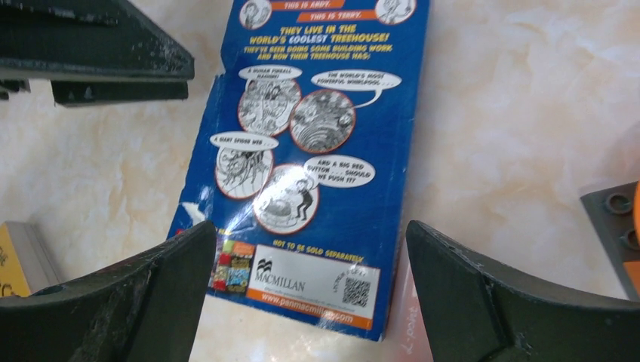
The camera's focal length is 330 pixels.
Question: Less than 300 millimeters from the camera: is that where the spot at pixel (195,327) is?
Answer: Yes

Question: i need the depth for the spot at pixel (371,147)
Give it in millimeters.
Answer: Around 171 millimeters

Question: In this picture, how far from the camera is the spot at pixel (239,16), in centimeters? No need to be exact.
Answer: Around 22 centimeters

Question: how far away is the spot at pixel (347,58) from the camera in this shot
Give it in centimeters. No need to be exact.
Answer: Around 19 centimeters

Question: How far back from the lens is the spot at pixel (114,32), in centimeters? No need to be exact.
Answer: Around 14 centimeters

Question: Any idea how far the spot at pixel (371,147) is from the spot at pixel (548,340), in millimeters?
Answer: Around 122 millimeters

